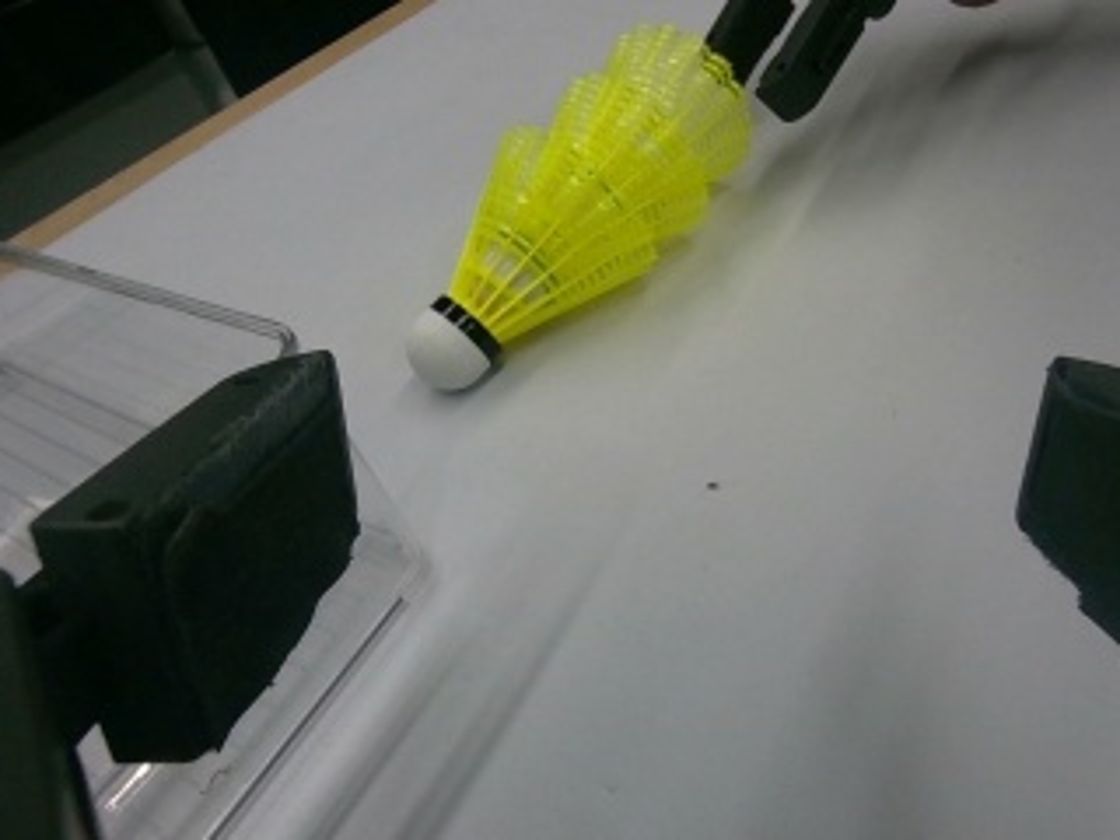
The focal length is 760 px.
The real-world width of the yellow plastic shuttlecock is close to 61 mm.
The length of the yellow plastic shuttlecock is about 147 mm.
